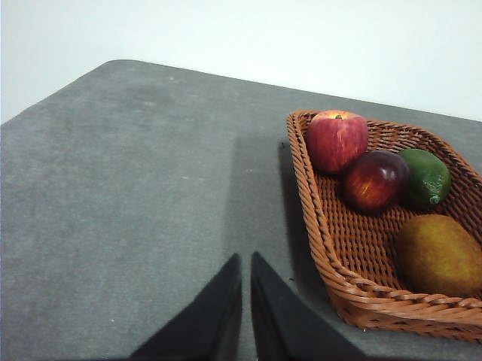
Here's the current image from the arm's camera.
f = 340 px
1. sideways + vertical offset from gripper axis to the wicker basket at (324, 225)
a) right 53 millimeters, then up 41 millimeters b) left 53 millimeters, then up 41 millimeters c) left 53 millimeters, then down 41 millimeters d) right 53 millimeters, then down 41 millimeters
d)
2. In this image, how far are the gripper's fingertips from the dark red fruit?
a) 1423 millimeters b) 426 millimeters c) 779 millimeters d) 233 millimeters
d)
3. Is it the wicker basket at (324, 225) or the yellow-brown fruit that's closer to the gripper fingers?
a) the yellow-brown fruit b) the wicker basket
b)
